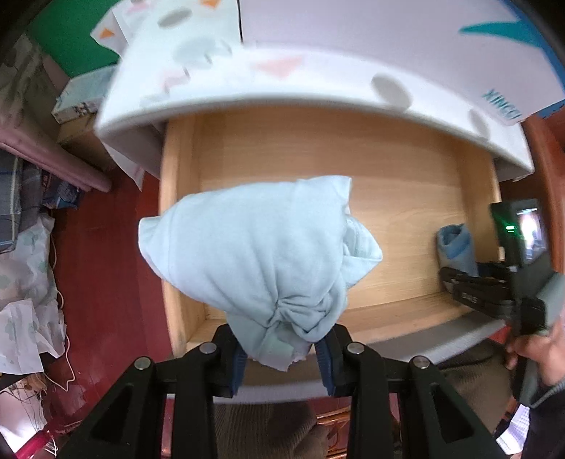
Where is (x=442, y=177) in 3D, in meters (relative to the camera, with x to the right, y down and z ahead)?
(0.231, -0.079, 0.256)

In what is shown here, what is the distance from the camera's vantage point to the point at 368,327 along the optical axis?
0.17 metres

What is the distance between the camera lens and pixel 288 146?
24.0 cm

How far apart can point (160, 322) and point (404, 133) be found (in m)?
0.68

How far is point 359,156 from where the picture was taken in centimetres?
24.6

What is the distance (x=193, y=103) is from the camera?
103 millimetres

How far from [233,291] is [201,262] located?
0.02 meters

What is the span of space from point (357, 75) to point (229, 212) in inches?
4.57

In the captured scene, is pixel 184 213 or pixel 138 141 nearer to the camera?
pixel 184 213

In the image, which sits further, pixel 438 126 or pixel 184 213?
pixel 438 126

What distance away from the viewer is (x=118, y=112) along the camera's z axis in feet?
0.32

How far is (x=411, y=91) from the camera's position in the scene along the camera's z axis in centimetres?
11.3

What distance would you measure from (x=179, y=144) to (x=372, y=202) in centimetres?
21.2

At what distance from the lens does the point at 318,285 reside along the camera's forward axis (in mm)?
80

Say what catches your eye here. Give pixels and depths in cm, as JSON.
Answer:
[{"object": "open wooden drawer", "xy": [411, 170], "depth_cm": 25.1}]

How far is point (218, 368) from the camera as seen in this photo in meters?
0.07

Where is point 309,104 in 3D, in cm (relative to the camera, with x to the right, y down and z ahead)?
(1.6, -7.4, 11.5)
